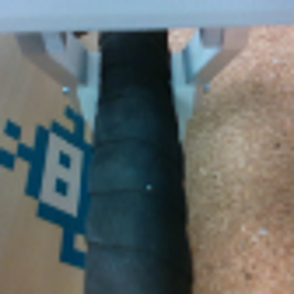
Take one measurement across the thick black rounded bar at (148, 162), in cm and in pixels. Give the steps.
True span ≈ 3.0 cm
Edge pixels: (92, 162), (180, 162)
Span in pixels = 180 - 92 = 88 px
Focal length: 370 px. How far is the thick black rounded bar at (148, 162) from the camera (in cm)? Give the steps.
Distance from the camera = focal length × true span / span in pixels = 370 × 3.0 / 88 = 12.6 cm
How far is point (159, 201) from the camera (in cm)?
11.5
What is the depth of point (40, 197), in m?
0.185
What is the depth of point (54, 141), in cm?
20.1
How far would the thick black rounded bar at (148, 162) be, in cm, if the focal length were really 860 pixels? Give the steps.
Distance from the camera = focal length × true span / span in pixels = 860 × 3.0 / 88 = 29.3 cm
